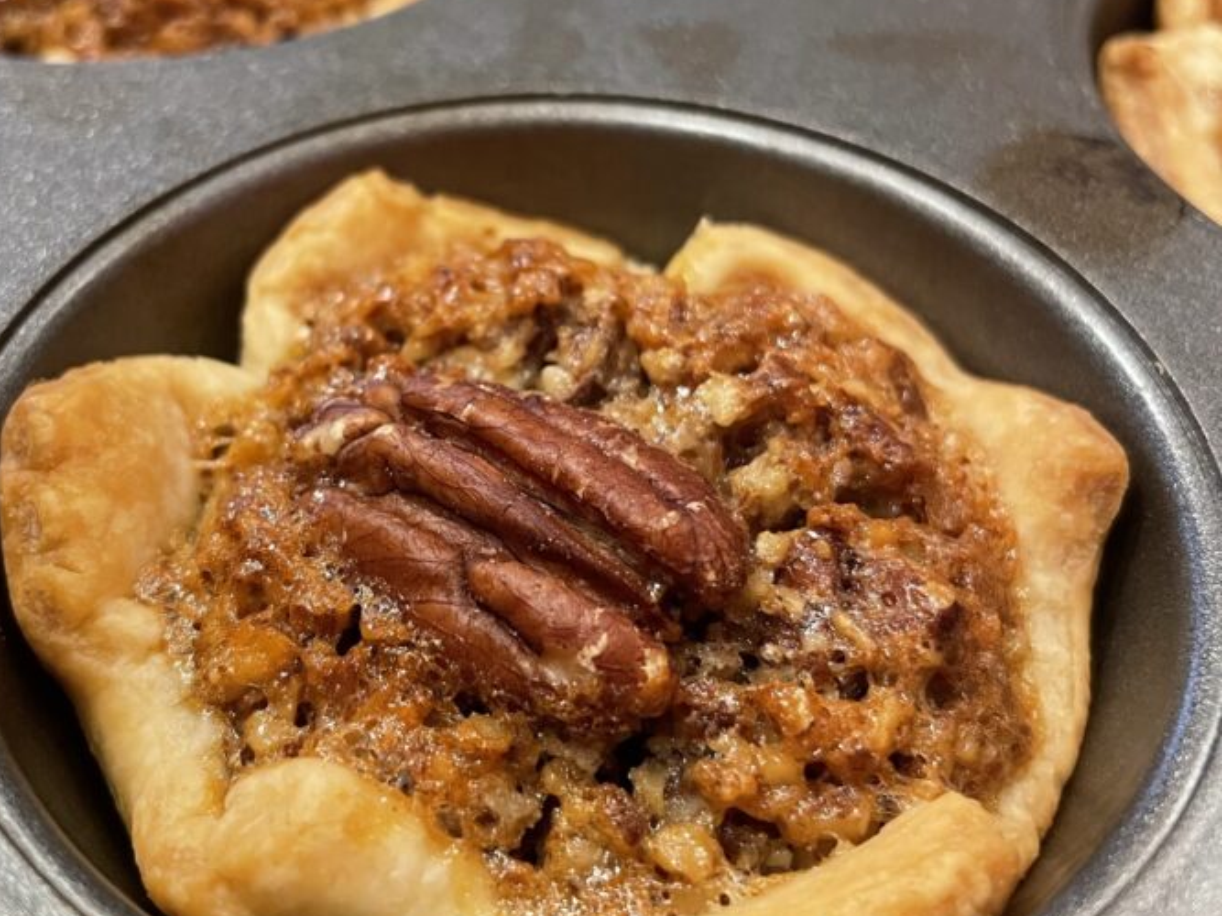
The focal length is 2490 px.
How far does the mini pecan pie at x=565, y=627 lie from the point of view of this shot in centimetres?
approximately 13.6 centimeters
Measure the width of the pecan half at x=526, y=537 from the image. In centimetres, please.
approximately 1.6 centimeters
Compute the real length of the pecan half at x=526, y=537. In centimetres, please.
approximately 2.5 centimeters
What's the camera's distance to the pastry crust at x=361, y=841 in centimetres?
approximately 13.0 centimeters
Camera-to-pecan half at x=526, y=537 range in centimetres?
approximately 14.0 centimeters
